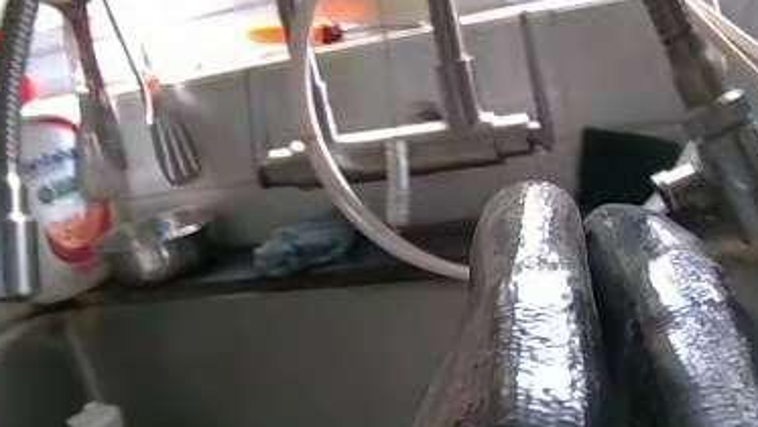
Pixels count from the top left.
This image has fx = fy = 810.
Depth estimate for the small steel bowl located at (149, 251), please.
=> 55.3 centimeters
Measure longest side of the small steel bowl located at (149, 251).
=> 7.6 centimeters
